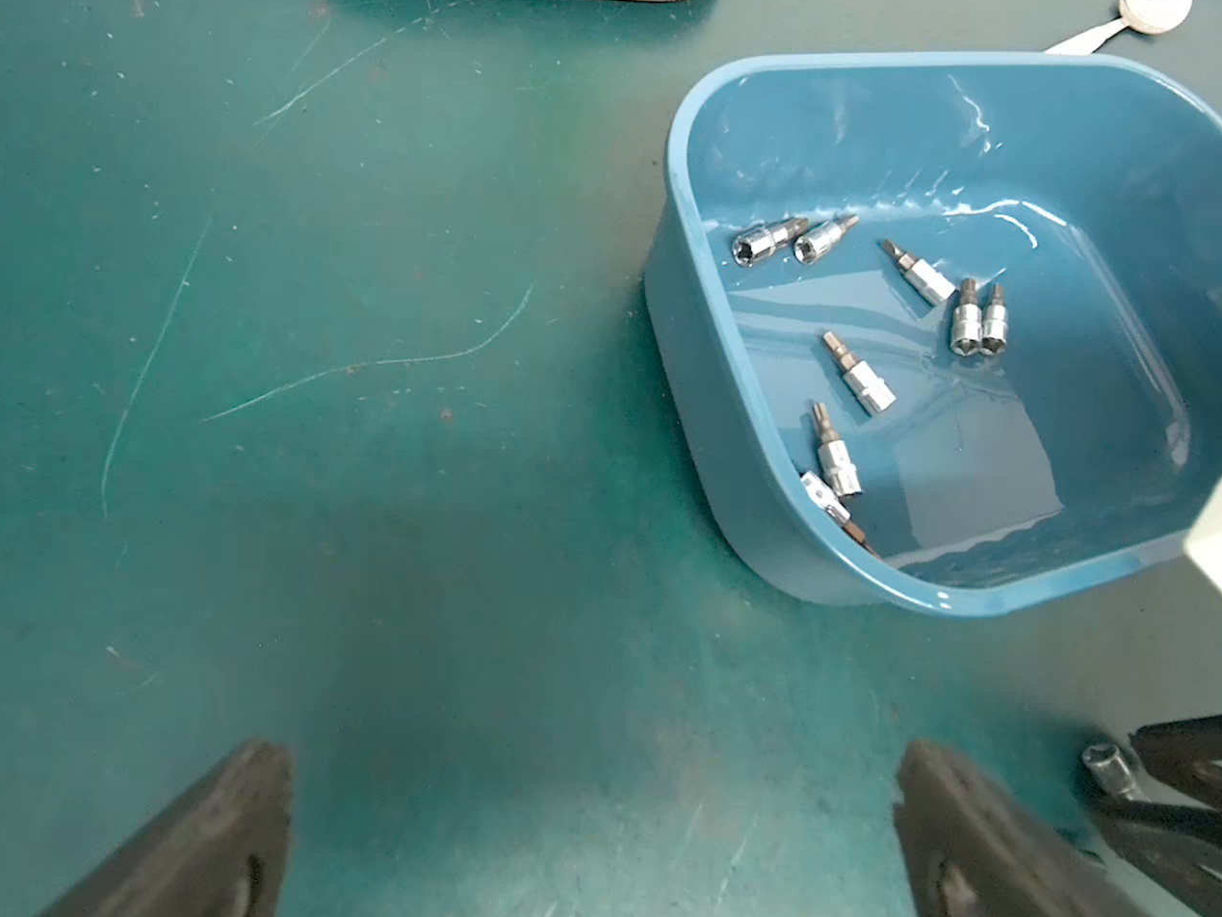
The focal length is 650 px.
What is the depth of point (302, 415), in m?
0.19
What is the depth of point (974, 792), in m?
0.08
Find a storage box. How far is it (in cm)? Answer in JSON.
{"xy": [683, 154], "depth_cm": 17.8}
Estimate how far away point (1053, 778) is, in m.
0.20
